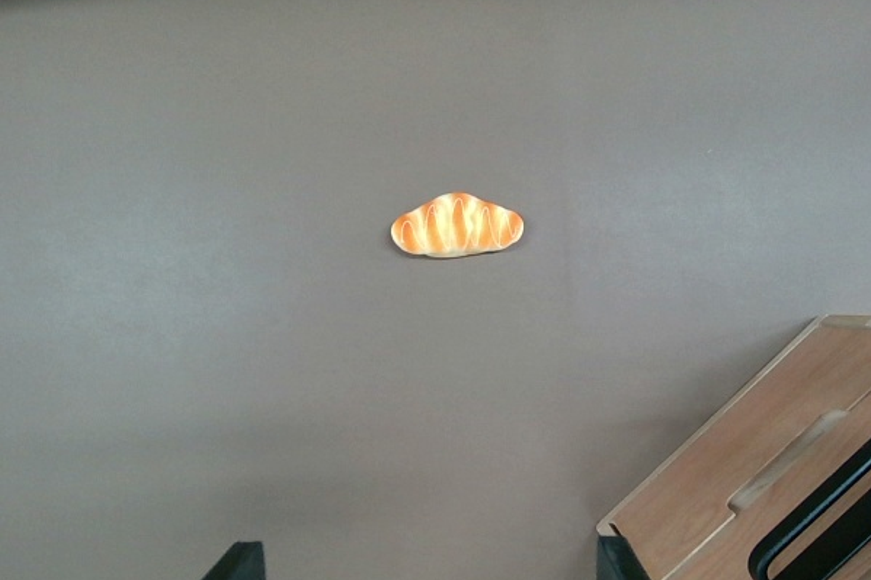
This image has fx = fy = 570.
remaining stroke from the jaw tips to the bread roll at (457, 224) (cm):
42.2
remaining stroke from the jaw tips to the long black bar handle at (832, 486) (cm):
18.3
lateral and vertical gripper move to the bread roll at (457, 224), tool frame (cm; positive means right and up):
+0.2, +10.1
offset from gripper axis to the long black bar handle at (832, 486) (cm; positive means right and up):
+24.4, -7.1
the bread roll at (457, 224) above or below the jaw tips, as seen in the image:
above
